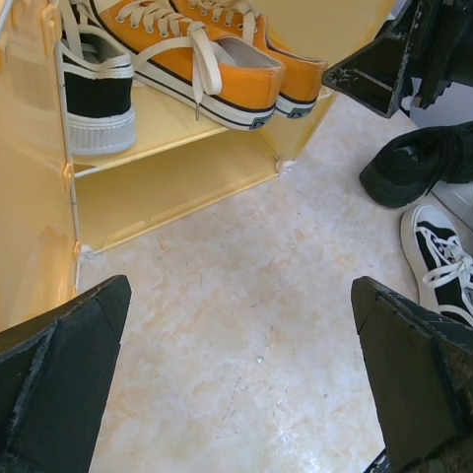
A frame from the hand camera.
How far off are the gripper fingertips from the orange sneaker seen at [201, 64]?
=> Around 286 millimeters, I'd say.
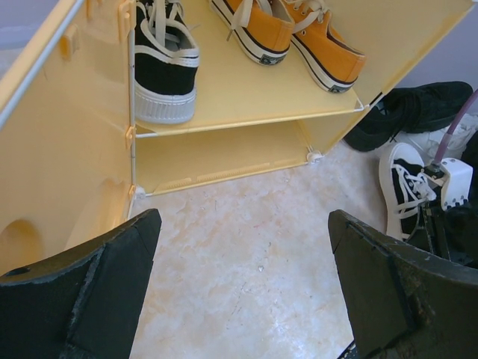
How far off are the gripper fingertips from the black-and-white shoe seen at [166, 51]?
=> Around 212 millimeters, I'd say.
